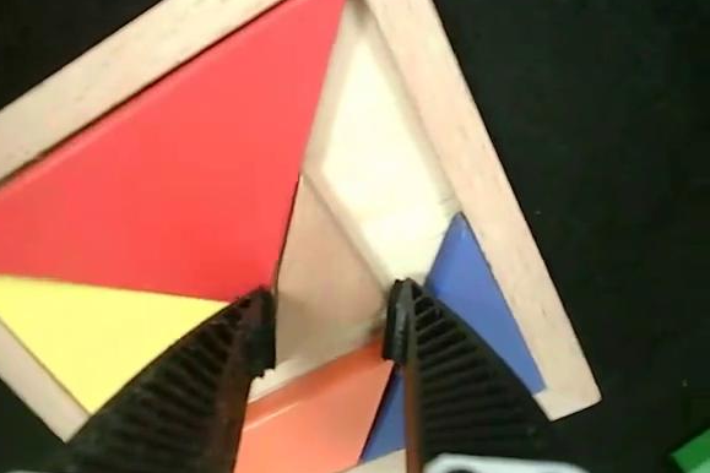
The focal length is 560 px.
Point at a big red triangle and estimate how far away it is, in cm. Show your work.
Location: (166, 200)
Edges: (129, 101), (251, 289)
Apparent span = √((251 - 129)² + (289 - 101)²) = 224 px
Actual span ≈ 4.8 cm
Distance from the camera = focal length · actual span / apparent span = 560 · 4.8 / 224 = 12.0 cm
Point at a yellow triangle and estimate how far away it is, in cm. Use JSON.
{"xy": [92, 335], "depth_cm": 13.1}
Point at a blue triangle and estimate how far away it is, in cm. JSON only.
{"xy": [460, 280], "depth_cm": 12.4}
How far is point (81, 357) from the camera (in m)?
0.134
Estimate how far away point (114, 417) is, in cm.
9.0
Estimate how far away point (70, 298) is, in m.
0.127
